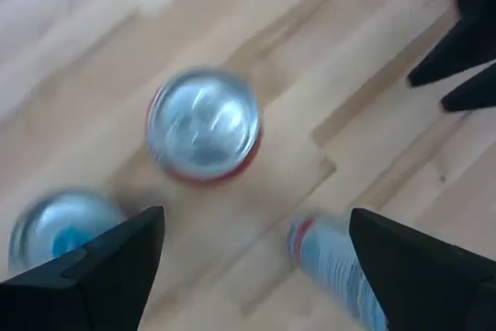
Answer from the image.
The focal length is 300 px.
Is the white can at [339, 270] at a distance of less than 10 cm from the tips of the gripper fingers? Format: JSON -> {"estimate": true}
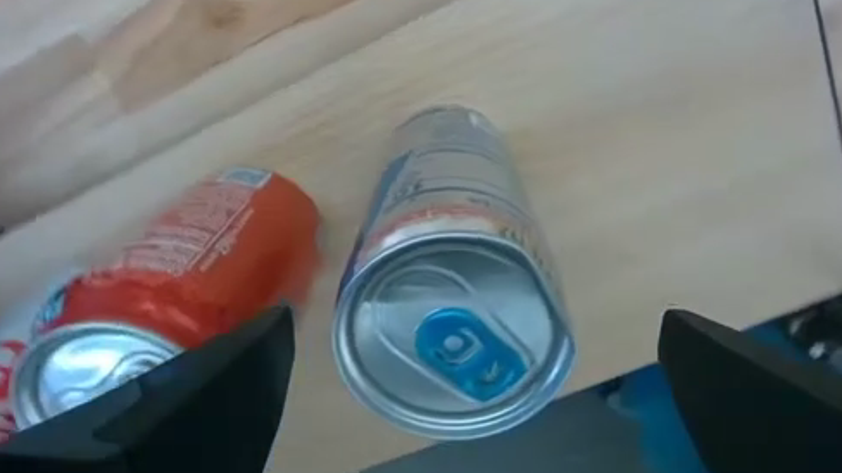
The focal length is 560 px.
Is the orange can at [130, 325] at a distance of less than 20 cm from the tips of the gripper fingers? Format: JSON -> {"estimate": true}
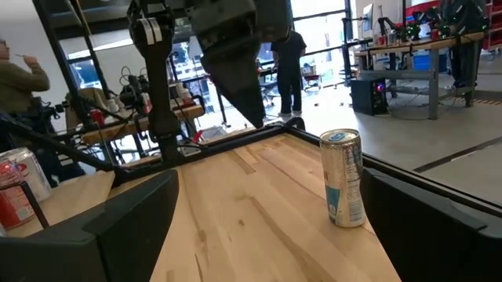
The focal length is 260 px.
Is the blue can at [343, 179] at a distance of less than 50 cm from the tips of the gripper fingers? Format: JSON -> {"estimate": true}
